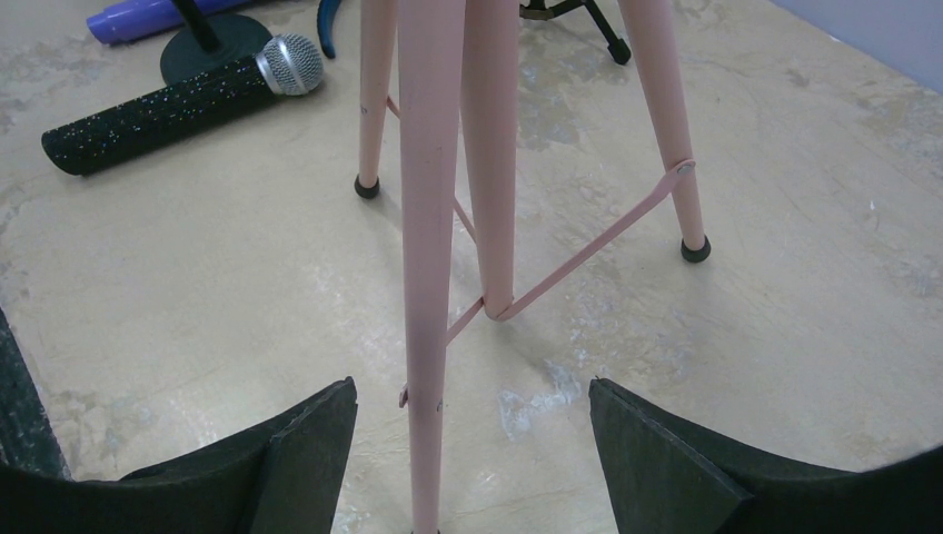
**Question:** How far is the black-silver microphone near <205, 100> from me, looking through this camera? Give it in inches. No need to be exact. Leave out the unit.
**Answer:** 16

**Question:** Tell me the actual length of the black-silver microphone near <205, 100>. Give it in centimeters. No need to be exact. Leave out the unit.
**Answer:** 23

